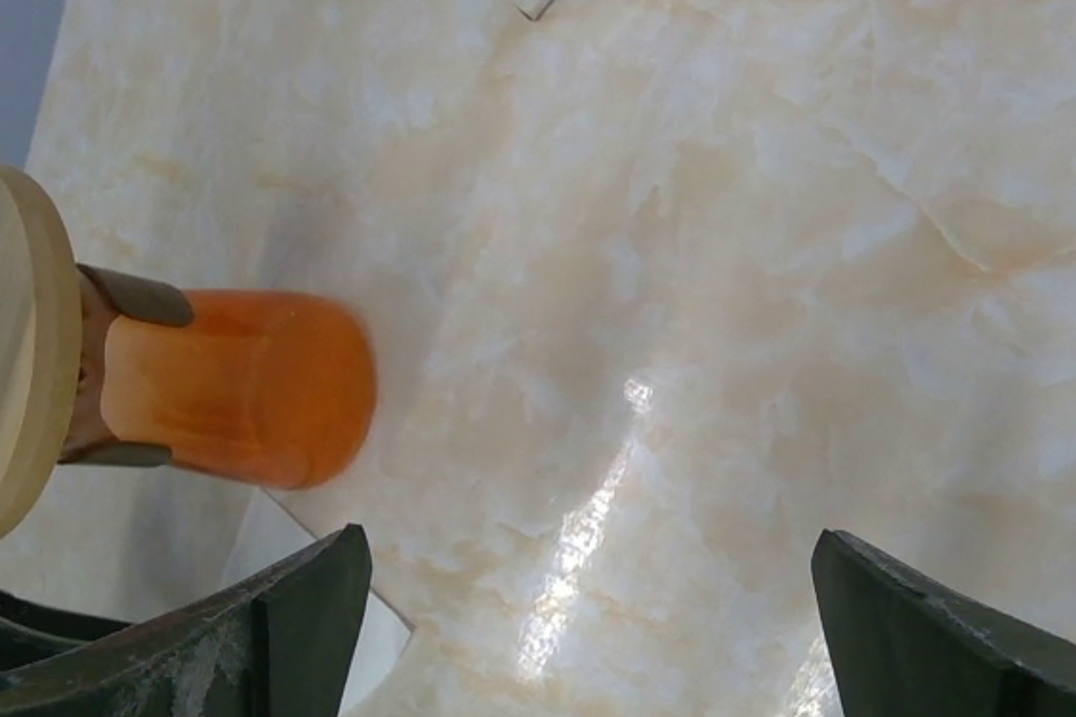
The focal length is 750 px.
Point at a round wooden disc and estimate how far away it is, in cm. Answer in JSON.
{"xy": [41, 292], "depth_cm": 20.6}
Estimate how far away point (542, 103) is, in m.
0.291
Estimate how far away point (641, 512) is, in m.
0.265
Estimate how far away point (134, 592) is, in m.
0.412
